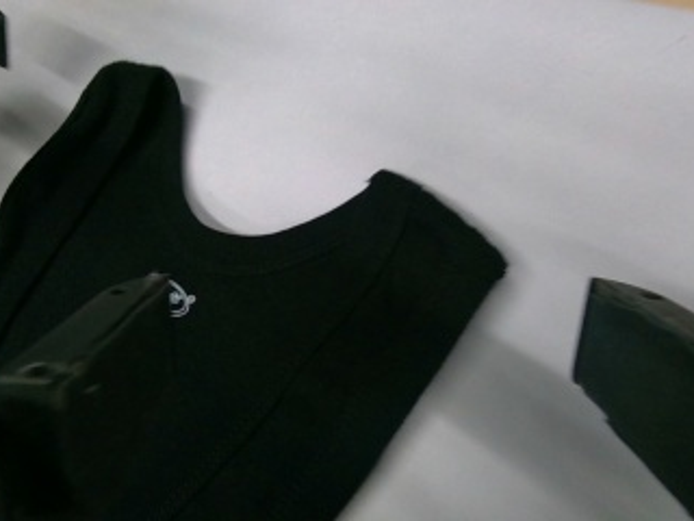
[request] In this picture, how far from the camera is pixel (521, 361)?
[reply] 13.2 centimeters
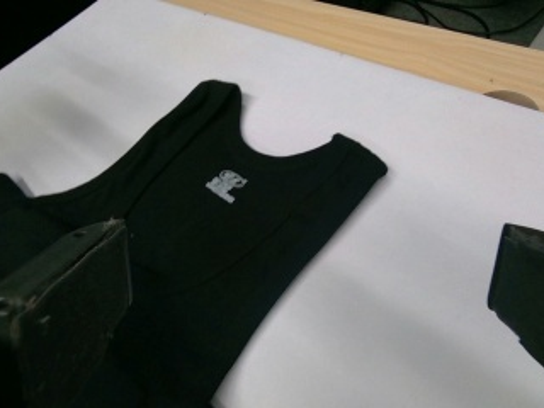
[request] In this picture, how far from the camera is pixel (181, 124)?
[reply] 33.8 centimeters
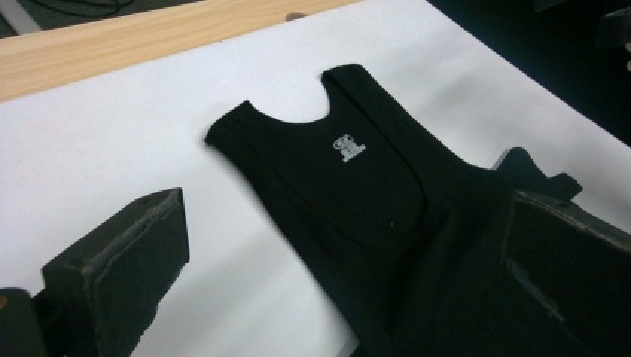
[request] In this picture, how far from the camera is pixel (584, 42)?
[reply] 52.7 centimeters
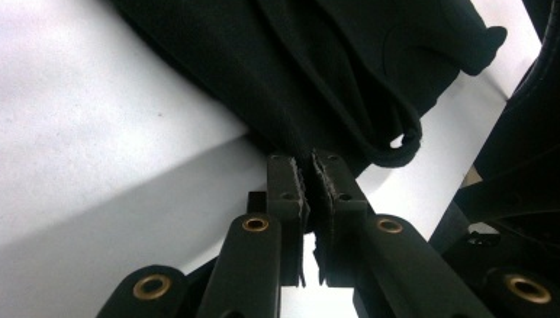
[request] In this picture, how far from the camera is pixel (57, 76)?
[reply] 9.2 centimeters
